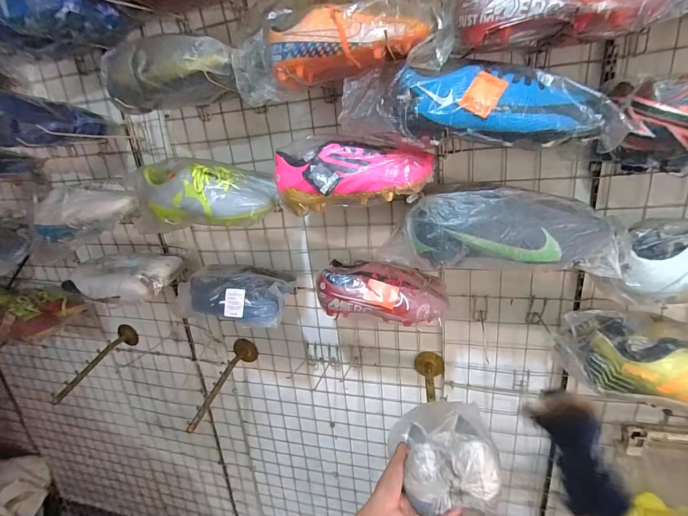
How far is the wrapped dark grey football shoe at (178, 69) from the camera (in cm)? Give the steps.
Opposite edges: (102, 80), (231, 61)
Physical size parallel to the image plane ≈ 21.2 cm
Size in the image = sqrt((231 - 102)^2 + (80 - 61)^2) = 130 px
Focal length ≈ 330 px
Depth = focal length * physical size / size in the image = 330 * 21.2 / 130 = 53.8 cm
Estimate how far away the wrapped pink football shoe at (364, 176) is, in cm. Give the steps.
Opposite edges: (275, 182), (434, 156)
Physical size parallel to the image plane ≈ 26.3 cm
Size in the image = sqrt((434 - 275)^2 + (182 - 156)^2) = 161 px
Depth = focal length * physical size / size in the image = 330 * 26.3 / 161 = 53.9 cm
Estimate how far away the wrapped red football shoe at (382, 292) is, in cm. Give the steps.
Opposite edges: (315, 283), (448, 300)
Physical size parallel to the image plane ≈ 25.3 cm
Size in the image = sqrt((448 - 315)^2 + (300 - 283)^2) = 134 px
Depth = focal length * physical size / size in the image = 330 * 25.3 / 134 = 62.3 cm
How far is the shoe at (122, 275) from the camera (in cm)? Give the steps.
Opposite edges: (64, 281), (173, 281)
Physical size parallel to the image plane ≈ 25.5 cm
Size in the image = 173 - 64 = 109 px
Depth = focal length * physical size / size in the image = 330 * 25.5 / 109 = 77.2 cm
